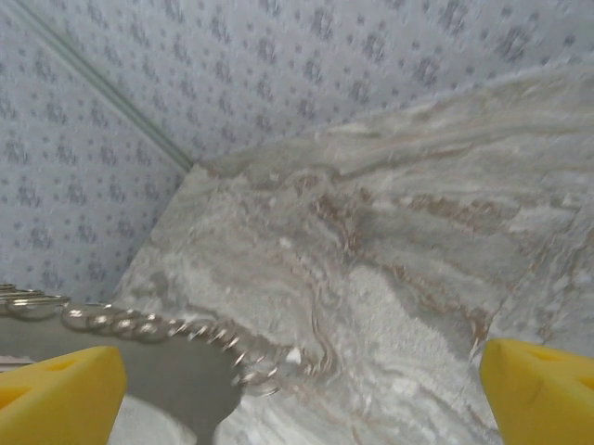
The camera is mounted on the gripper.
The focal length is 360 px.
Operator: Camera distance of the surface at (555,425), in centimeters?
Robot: 6.9 cm
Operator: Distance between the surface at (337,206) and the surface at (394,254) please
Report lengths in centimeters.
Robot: 13.5 cm
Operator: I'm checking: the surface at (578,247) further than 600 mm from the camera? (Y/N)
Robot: N
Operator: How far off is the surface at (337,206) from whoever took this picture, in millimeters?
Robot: 530 mm
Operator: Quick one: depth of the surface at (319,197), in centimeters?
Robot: 56.6 cm
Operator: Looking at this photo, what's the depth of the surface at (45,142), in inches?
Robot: 29.2 in
